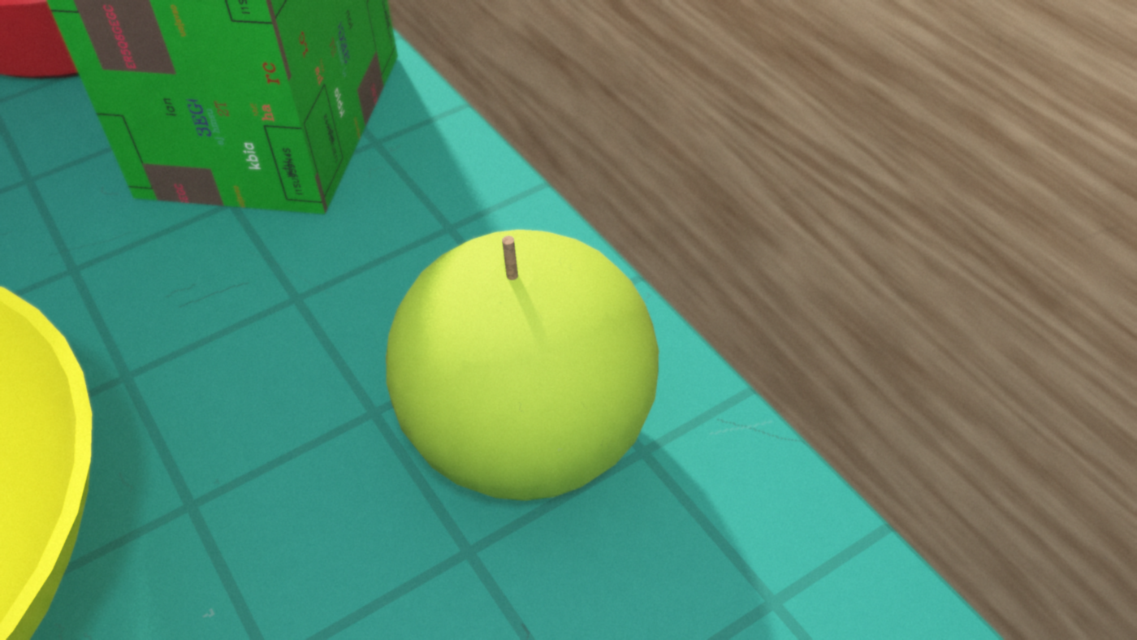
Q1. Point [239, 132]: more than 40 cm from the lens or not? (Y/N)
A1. N

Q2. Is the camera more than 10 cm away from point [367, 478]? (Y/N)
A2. Y

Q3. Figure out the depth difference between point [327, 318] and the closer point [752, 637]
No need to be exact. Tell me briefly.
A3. Around 7 cm, I think.

